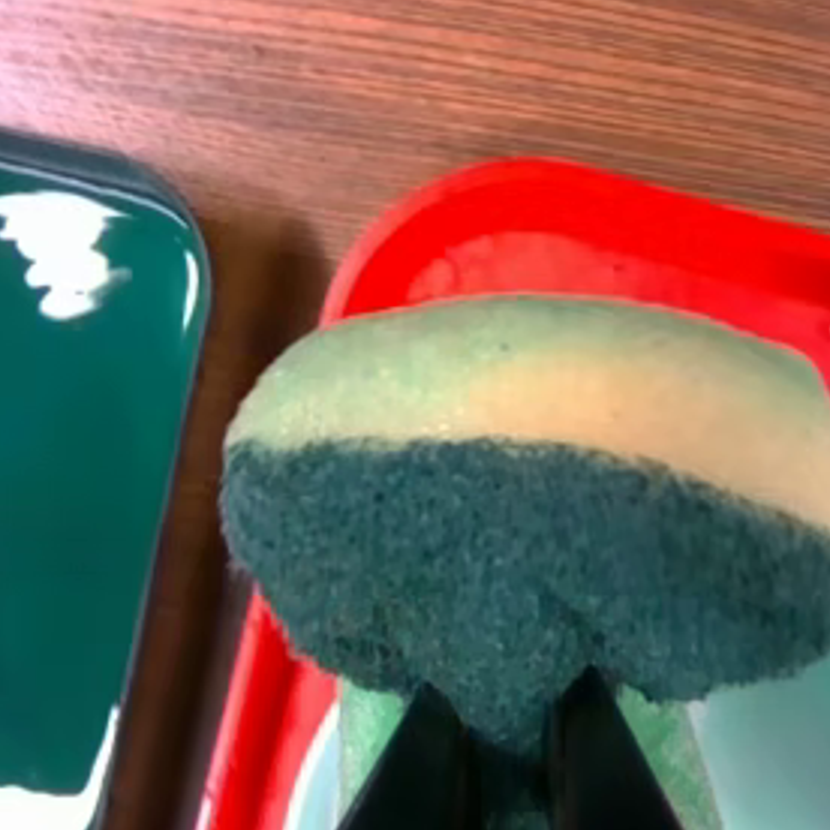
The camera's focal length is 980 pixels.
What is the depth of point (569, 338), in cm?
8.6
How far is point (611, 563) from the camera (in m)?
0.081
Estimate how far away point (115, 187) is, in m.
0.226
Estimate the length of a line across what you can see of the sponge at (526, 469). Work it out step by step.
Real size ≈ 4.3 cm
Opposite edges: (408, 310), (695, 696)
Apparent size = sqrt((695 - 408)^2 + (696 - 310)^2) = 481 px
